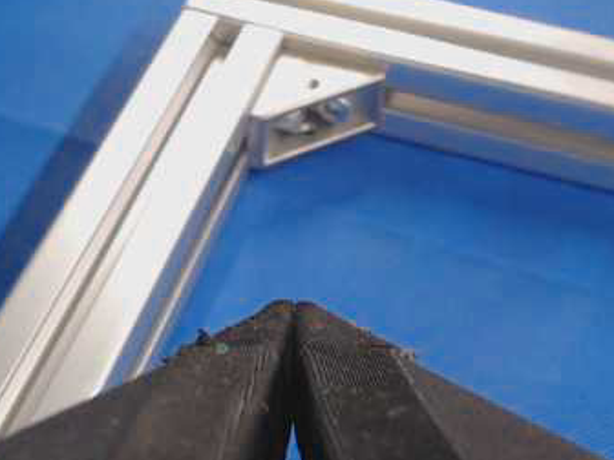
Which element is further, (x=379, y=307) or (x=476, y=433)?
(x=379, y=307)

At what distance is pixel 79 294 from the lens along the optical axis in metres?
0.263

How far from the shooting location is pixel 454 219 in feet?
1.029

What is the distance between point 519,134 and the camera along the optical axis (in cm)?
32.1

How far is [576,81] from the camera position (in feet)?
1.020

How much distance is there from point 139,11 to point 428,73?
0.334 ft

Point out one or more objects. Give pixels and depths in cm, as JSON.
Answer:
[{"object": "corner bracket", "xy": [309, 108], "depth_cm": 31.6}]

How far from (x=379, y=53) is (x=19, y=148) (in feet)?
0.335

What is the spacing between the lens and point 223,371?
11.2cm

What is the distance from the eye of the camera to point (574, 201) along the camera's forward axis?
1.054 ft

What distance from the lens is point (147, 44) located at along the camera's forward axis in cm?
35.6

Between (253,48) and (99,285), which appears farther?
(253,48)

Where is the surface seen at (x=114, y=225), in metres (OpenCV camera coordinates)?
(-0.046, -0.001, 0.277)

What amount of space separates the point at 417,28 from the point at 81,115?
9.8cm

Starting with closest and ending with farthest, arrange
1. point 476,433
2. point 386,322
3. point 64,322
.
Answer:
1. point 476,433
2. point 64,322
3. point 386,322

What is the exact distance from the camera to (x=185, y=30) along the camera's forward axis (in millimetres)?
320

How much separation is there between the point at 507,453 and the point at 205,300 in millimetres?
207

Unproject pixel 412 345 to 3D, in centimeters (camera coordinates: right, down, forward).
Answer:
(2.6, 2.8, 28.3)
